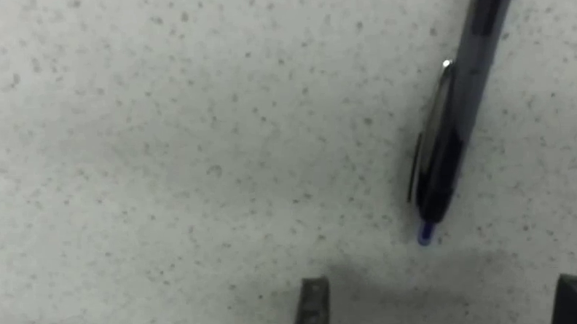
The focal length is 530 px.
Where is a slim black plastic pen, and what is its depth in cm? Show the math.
Pixel: (444, 134)
Opposite edges: (434, 99), (476, 112)
Size in pixels = sqrt((476 - 434)^2 + (112 - 99)^2) = 44 px
Actual size ≈ 1.3 cm
Depth = focal length * actual size / size in pixels = 530 * 1.3 / 44 = 15.7 cm
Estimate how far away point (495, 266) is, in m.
0.190
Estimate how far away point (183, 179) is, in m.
0.180
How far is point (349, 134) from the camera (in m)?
0.169
